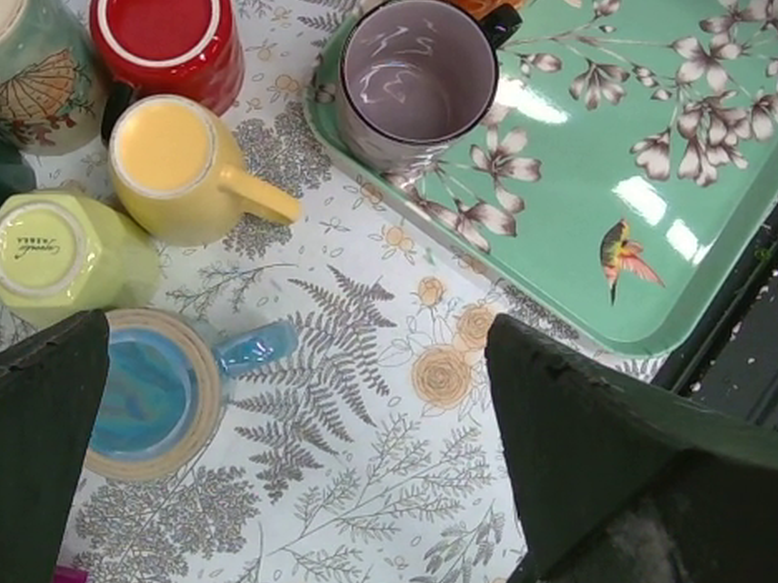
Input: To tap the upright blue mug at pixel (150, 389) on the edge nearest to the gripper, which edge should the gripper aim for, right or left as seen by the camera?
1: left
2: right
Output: 2
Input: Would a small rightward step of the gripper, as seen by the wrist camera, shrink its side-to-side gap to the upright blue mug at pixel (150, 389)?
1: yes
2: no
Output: 2
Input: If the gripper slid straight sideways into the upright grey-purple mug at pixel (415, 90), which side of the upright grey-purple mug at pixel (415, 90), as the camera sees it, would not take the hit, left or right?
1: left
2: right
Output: 2
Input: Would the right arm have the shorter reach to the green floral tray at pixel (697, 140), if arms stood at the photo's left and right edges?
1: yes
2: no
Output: 1
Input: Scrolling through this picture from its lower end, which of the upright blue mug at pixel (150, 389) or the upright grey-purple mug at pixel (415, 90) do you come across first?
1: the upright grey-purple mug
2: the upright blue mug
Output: 2
